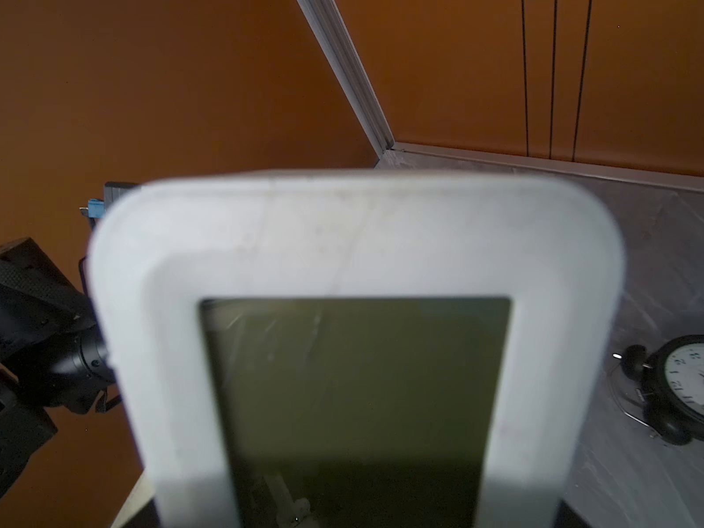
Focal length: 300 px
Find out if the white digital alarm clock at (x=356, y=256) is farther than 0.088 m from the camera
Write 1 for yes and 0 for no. 0
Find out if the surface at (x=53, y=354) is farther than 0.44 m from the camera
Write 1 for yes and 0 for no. 0
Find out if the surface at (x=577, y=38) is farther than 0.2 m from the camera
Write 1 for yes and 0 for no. 1
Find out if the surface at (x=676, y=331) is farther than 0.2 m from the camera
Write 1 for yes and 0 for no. 1
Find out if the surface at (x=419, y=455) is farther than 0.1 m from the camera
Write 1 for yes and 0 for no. 0
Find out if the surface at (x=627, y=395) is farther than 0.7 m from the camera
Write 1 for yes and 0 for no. 0
